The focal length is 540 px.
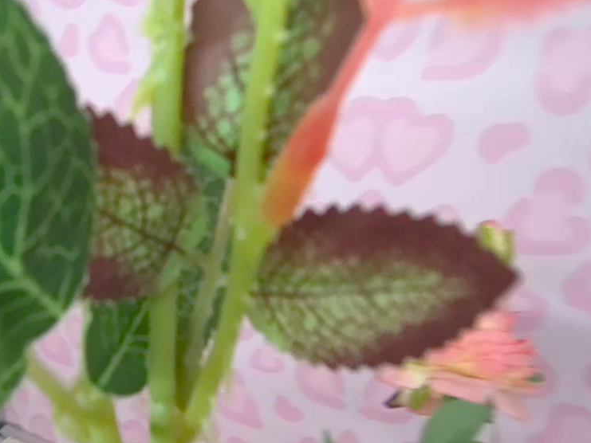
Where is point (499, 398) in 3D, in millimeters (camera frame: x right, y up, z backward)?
(97, -84, -306)

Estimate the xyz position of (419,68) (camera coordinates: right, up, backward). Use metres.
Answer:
(0.101, 0.127, -0.529)

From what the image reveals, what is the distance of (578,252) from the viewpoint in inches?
21.21

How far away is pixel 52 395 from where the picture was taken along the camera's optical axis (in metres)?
0.077

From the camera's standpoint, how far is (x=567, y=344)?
1.847ft

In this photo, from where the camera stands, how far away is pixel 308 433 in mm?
672

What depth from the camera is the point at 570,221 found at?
534mm

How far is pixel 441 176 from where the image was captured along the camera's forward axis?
551mm

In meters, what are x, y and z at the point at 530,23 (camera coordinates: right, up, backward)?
(0.177, 0.147, -0.500)

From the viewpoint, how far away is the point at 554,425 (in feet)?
1.927

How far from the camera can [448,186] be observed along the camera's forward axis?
551 millimetres

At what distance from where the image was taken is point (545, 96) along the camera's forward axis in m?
0.512
